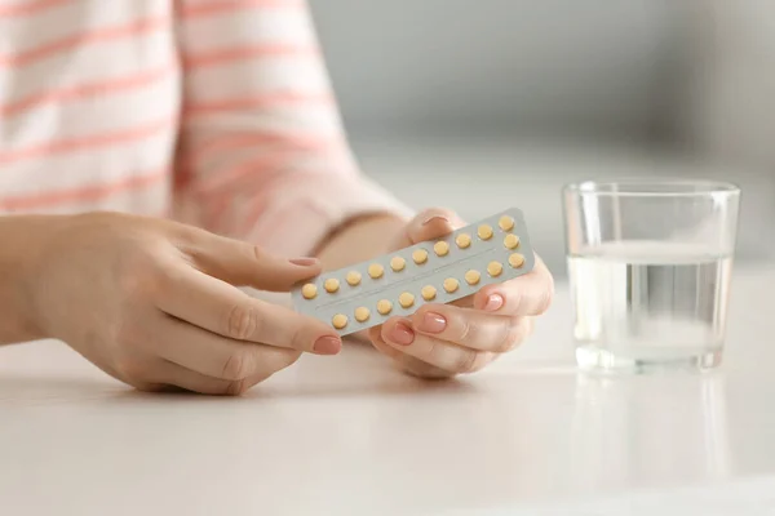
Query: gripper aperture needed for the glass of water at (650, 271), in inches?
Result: 3.5in
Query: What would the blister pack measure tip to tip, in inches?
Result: 4.1in
